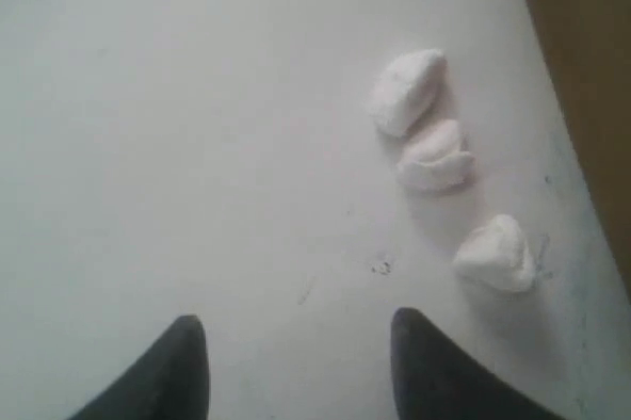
The approach depth from the fingertips to the small white crumb near 404,92 is about 55mm.
Lining up the fingers on the small white crumb near 404,92 means moving them 33mm right and 53mm up.
